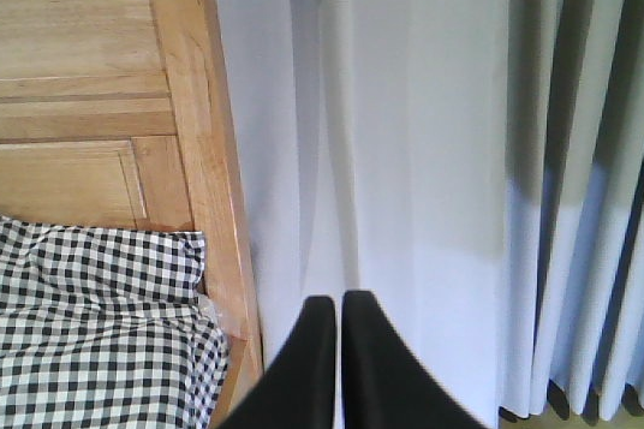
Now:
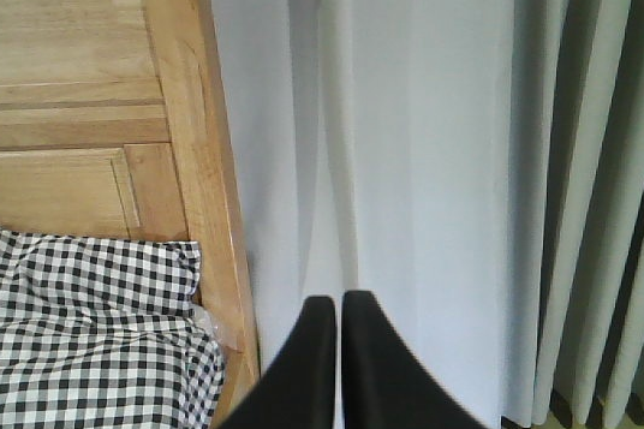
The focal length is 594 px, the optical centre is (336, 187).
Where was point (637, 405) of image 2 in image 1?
[632, 396]
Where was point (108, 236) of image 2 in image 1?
[116, 226]
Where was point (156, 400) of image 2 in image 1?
[163, 382]
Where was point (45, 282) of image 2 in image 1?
[54, 270]
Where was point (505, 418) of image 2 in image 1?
[503, 409]
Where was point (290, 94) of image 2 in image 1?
[292, 88]
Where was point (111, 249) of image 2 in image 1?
[118, 238]
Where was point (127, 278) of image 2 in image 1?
[134, 266]
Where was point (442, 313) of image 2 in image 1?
[440, 302]
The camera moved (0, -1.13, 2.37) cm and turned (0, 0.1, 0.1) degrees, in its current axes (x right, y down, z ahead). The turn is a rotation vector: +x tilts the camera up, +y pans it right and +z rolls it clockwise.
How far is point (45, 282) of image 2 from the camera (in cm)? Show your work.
In image 1: (54, 270)
Lens distortion: small
With the camera's turn undone = (54, 270) rotated by (0, -0.1, -0.1) degrees = (53, 271)
Disparity in y = 271 - 282 = -11 px
Pixels from centre = 271 - 187 = 84 px
Depth = (focal length * move down - pixels from centre * move ahead) / disparity = (594 * (-1.13) - 84 * 2.37) / (-11) = (-671.22 - 199.08) / (-11) = -870.3 / (-11) = 79.1 cm
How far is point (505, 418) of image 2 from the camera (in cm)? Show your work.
In image 1: (503, 409)
Lens distortion: small
With the camera's turn undone = (503, 409) rotated by (0, -0.1, -0.1) degrees = (502, 409)
Disparity in y = 409 - 418 = -9 px, too small to triangulate
Depth: about 126.8 cm
